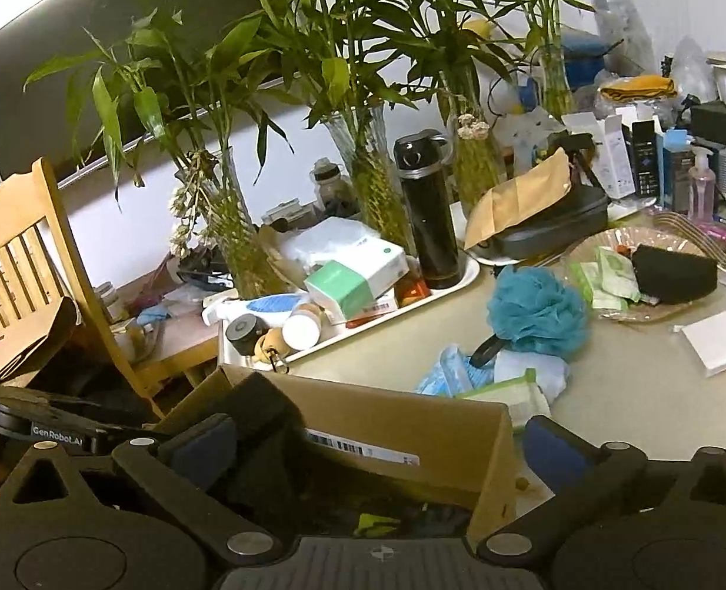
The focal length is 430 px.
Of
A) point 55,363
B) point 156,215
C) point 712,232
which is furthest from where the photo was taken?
point 156,215

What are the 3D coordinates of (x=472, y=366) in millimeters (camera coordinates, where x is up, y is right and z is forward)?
(-84, 130, 507)

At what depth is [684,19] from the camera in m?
0.934

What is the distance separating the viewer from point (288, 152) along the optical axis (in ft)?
4.003

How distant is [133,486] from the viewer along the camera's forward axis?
0.230 feet

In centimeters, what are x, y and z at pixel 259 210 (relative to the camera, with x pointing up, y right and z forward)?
(24.8, -30.5, 125.9)

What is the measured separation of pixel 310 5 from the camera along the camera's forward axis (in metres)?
0.578

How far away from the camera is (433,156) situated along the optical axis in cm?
60.0

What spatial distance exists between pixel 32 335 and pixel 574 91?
4.948 ft

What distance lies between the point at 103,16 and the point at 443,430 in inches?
49.85

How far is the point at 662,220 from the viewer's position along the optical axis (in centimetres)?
58.2

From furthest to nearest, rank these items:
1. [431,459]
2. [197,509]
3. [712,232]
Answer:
1. [712,232]
2. [431,459]
3. [197,509]

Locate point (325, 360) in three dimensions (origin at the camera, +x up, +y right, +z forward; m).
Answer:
(-0.095, -0.054, 0.630)

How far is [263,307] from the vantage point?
0.721m

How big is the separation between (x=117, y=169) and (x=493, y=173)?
672mm

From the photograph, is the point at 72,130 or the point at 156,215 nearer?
the point at 72,130

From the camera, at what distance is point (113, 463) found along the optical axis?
0.250 feet

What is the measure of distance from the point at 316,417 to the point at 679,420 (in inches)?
14.41

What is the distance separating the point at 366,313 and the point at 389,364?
0.377 feet

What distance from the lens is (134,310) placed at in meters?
1.140

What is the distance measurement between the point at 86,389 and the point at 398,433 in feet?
2.066

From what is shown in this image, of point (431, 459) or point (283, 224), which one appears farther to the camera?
point (283, 224)

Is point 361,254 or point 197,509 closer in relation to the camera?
point 197,509
